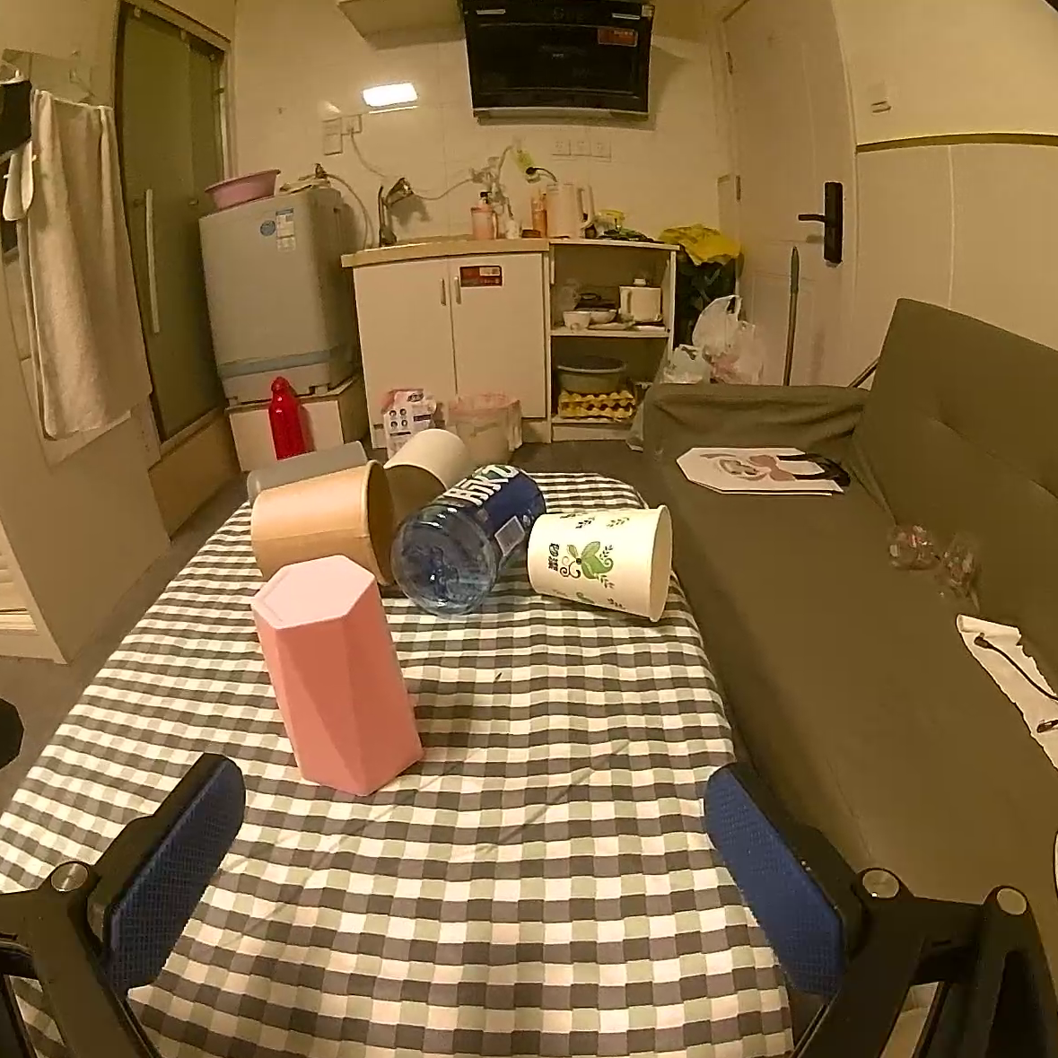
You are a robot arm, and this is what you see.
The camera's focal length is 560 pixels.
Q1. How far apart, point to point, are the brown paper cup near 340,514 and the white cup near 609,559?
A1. about 169 mm

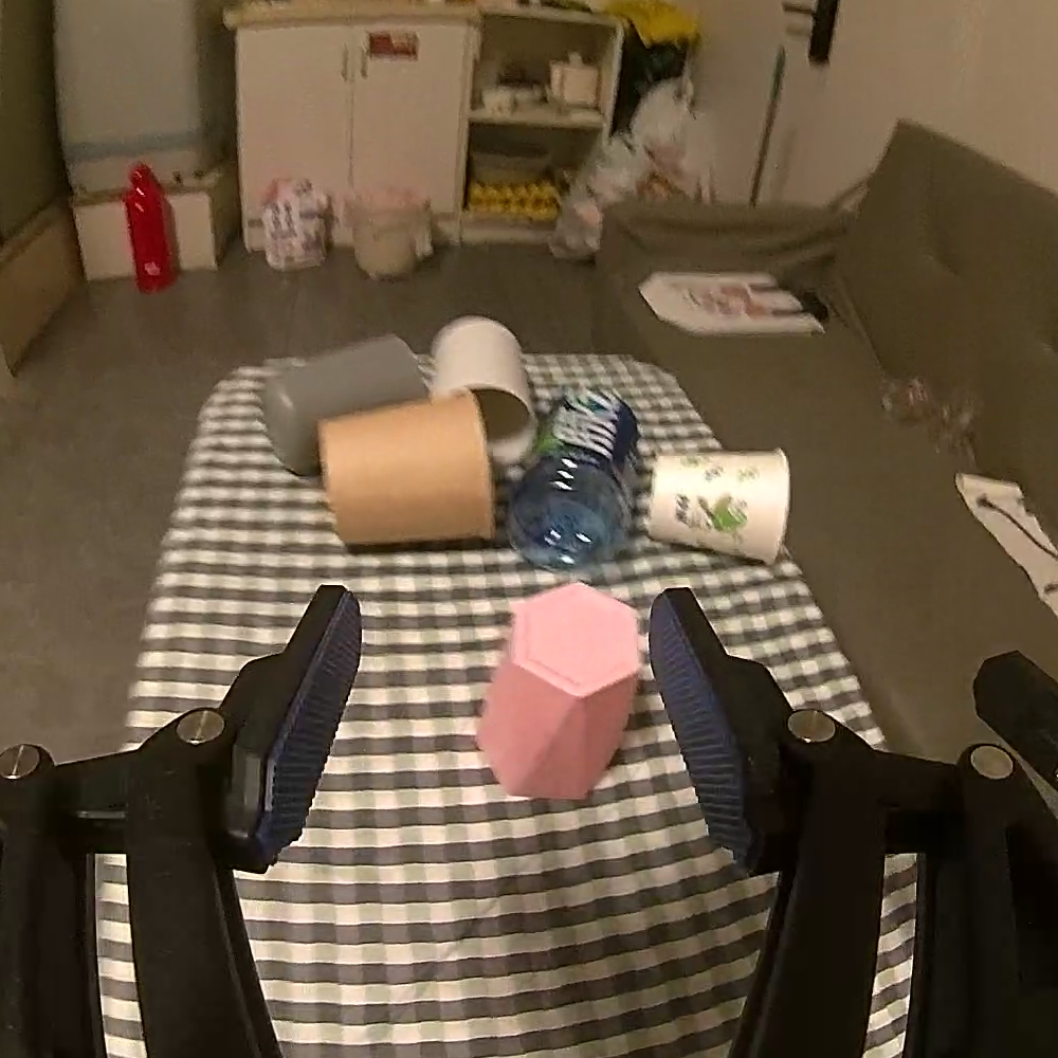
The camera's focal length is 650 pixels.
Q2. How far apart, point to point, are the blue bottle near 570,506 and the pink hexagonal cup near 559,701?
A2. about 148 mm

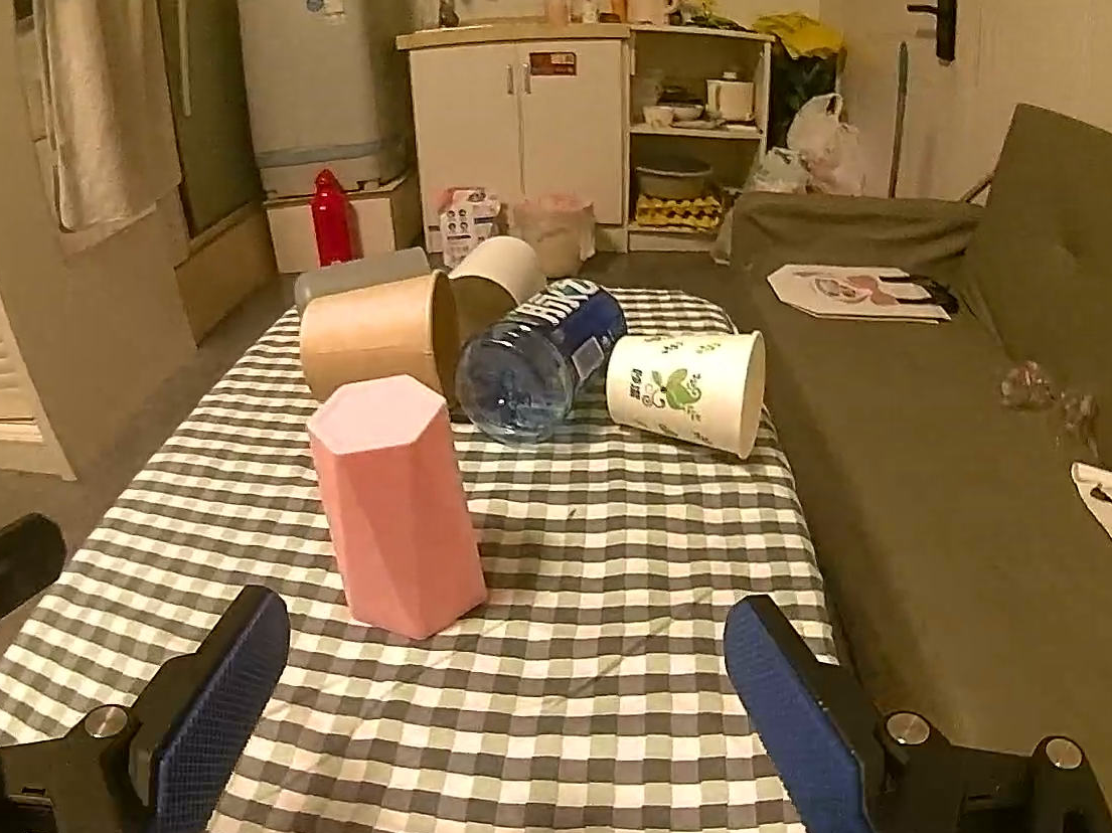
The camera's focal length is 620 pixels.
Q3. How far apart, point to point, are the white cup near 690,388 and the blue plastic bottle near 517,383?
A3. about 94 mm

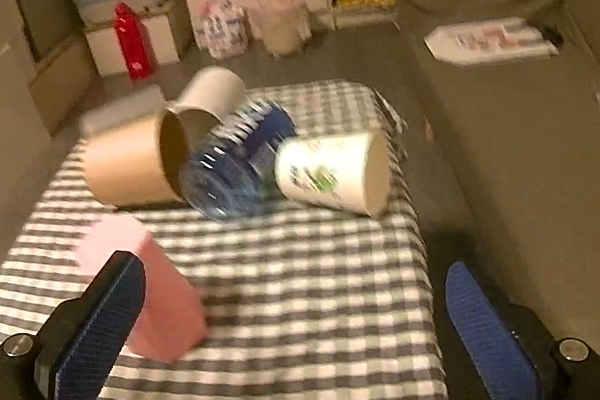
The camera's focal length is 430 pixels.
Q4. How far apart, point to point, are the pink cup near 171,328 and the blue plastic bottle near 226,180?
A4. about 134 mm

